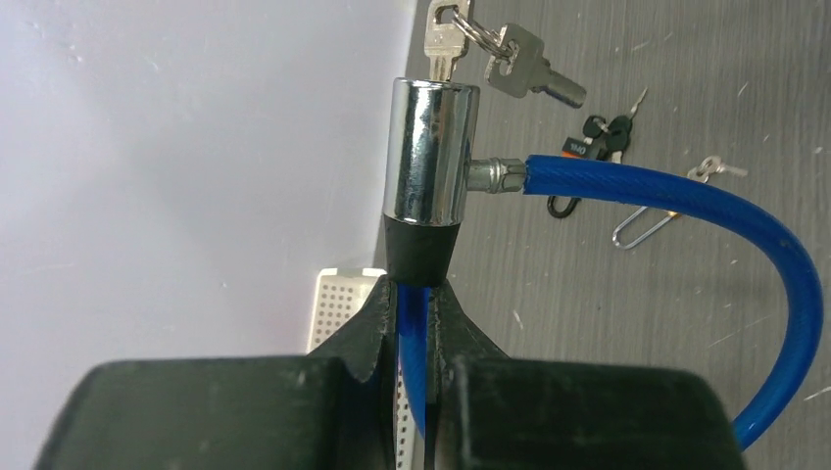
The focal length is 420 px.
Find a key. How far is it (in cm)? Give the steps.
Pixel: (445, 39)
Edges: (426, 37), (466, 42)
Span in pixels = √((466 − 426)² + (42 − 37)²) = 40 px
Physical span ≈ 1.1 cm
Distance from the camera = focal length × physical span / span in pixels = 420 × 1.1 / 40 = 11.6 cm
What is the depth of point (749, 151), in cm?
33.3
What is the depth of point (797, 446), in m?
0.281
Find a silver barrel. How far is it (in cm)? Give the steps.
Pixel: (434, 105)
Edges: (423, 225), (437, 82)
Span in pixels = √((437 − 423)² + (225 − 82)²) = 144 px
Physical span ≈ 3.8 cm
Distance from the camera = focal length × physical span / span in pixels = 420 × 3.8 / 144 = 11.1 cm
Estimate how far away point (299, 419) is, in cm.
3.1
